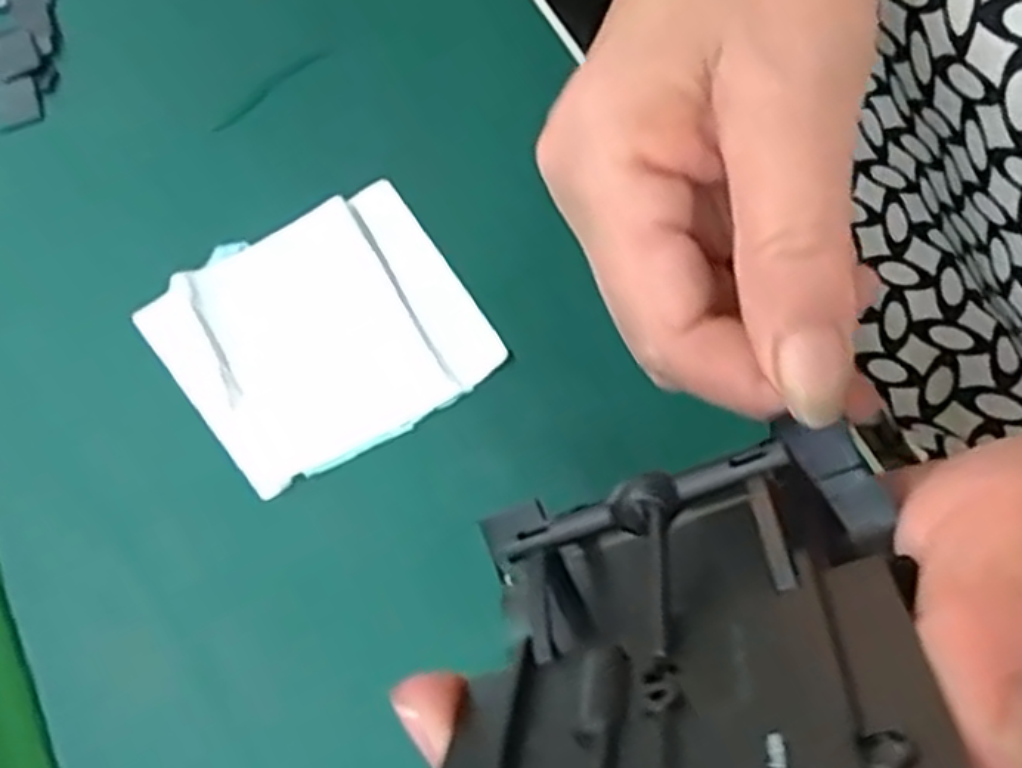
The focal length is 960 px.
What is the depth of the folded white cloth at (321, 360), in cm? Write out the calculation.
Endpoints: (201, 416), (443, 254)
Actual size ≈ 8.4 cm
Size in pixels = sqrt((443 - 201)^2 + (416 - 254)^2) = 291 px
Depth = focal length * actual size / size in pixels = 960 * 8.4 / 291 = 27.7 cm
